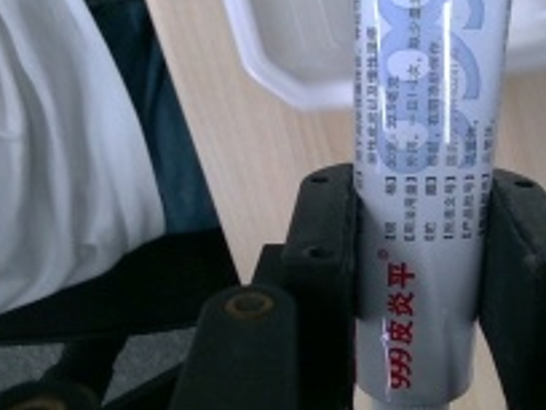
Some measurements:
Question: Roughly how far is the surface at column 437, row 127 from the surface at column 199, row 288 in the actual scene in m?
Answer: 0.41 metres

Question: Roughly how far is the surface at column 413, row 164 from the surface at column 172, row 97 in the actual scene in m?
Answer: 0.31 metres

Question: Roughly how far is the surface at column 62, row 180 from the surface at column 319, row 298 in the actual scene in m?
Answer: 0.33 metres

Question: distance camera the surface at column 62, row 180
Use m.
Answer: 0.38 metres

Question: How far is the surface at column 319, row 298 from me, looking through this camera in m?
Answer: 0.08 metres

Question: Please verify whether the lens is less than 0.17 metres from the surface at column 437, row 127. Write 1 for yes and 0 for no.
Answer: 1

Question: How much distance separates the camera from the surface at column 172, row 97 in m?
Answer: 0.37 metres

